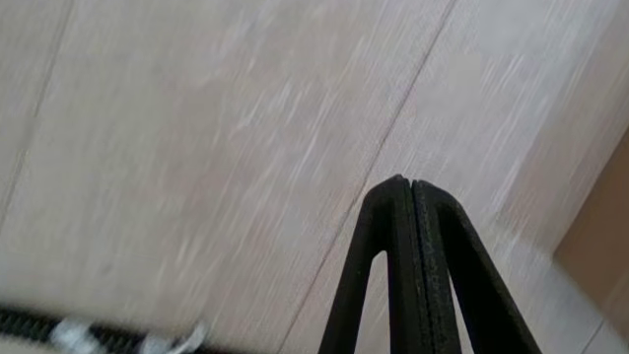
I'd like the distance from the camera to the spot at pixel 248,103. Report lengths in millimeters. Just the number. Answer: 381
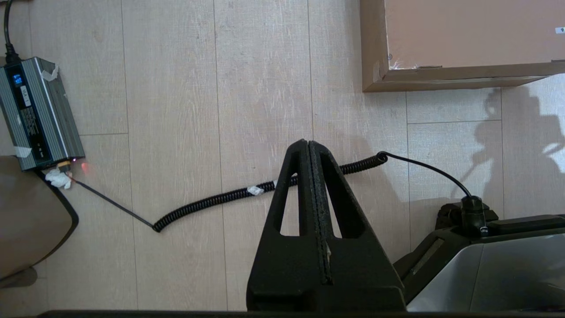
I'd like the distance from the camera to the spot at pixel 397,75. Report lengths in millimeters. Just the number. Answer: 480
